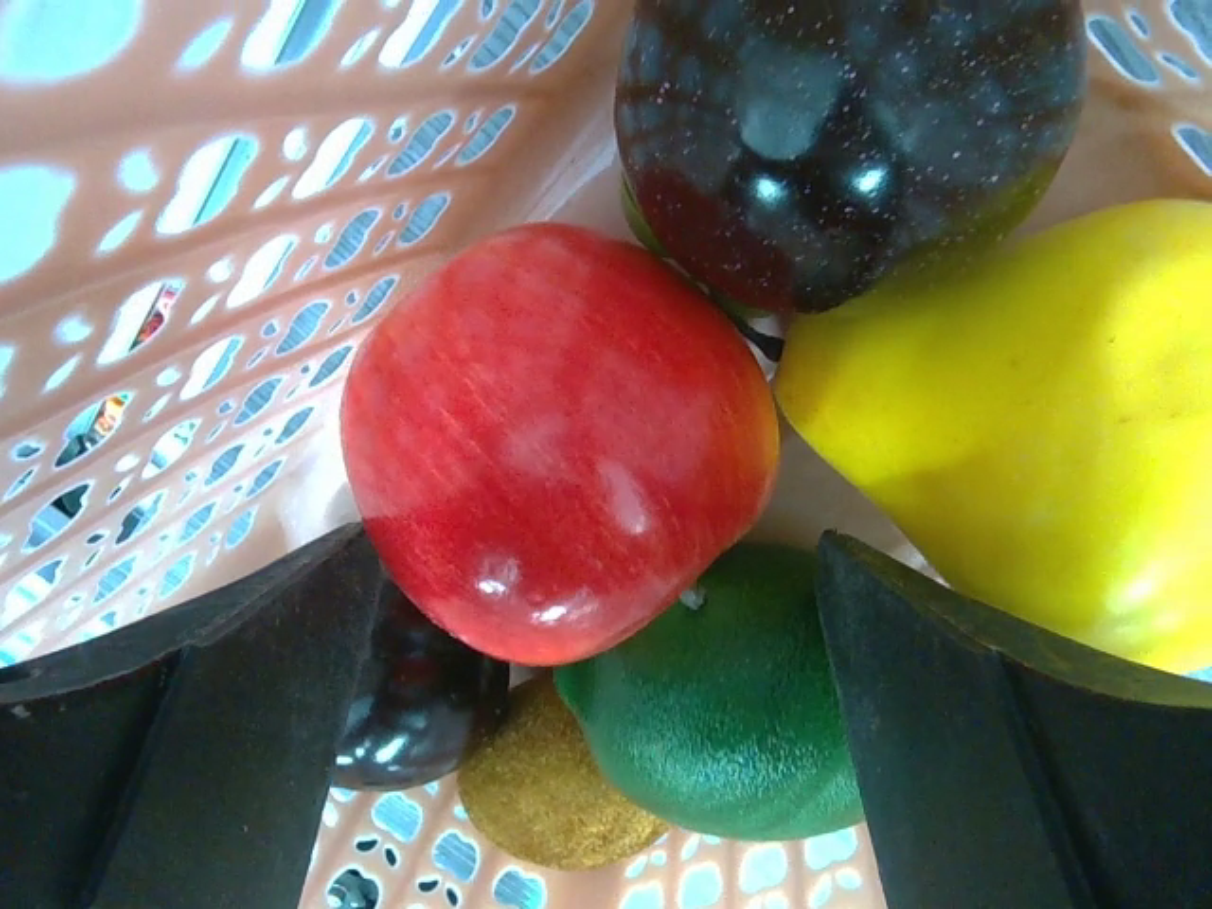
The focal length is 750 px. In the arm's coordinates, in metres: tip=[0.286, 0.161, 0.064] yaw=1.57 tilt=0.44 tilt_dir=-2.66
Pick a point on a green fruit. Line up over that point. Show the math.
Green fruit: at (709, 714)
Going straight down, the gripper lands at: (595, 542)
Offset right in the picture: about 0.026 m
Offset up in the picture: about -0.026 m
Picture right, in the arm's axes = (cos(yaw), sin(yaw)) = (cos(1.57), sin(1.57)) = (0.001, 1.000)
Picture up, in the arm's axes = (-sin(yaw), cos(yaw)) = (-1.000, 0.001)
Move = offset right * picture right + offset up * picture up = 0.026 * (0.001, 1.000) + (-0.026) * (-1.000, 0.001) = (0.026, 0.026) m
Target = tip + move = (0.286, 0.161) + (0.026, 0.026) = (0.312, 0.187) m
Distance to move = sqrt(0.026^2 + 0.026^2) = 0.037 m
Already lined up (within 0.02 m)? 0.037 >= 0.02, so no
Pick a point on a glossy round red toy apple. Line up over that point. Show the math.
Glossy round red toy apple: at (561, 427)
Going straight down, the gripper lands at: (595, 542)
Offset right in the picture: about -0.001 m
Offset up in the picture: about 0.037 m
Picture right, in the arm's axes = (cos(yaw), sin(yaw)) = (cos(1.57), sin(1.57)) = (0.001, 1.000)
Picture up, in the arm's axes = (-sin(yaw), cos(yaw)) = (-1.000, 0.001)
Move = offset right * picture right + offset up * picture up = -0.001 * (0.001, 1.000) + 0.037 * (-1.000, 0.001) = (-0.037, -0.001) m
Target = tip + move = (0.286, 0.161) + (-0.037, -0.001) = (0.249, 0.160) m
Distance to move = sqrt((-0.037)^2 + (-0.001)^2) = 0.037 m
Already lined up (within 0.02 m)? 0.037 >= 0.02, so no
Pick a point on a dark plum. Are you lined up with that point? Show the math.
Dark plum: at (819, 150)
Going straight down, the gripper lands at: (595, 542)
Offset right in the picture: about 0.032 m
Offset up in the picture: about 0.076 m
Picture right, in the arm's axes = (cos(yaw), sin(yaw)) = (cos(1.57), sin(1.57)) = (0.001, 1.000)
Picture up, in the arm's axes = (-sin(yaw), cos(yaw)) = (-1.000, 0.001)
Move = offset right * picture right + offset up * picture up = 0.032 * (0.001, 1.000) + 0.076 * (-1.000, 0.001) = (-0.076, 0.032) m
Target = tip + move = (0.286, 0.161) + (-0.076, 0.032) = (0.210, 0.193) m
Distance to move = sqrt((-0.076)^2 + 0.032^2) = 0.082 m
Lined up (within 0.02 m)? 0.082 >= 0.02, so no
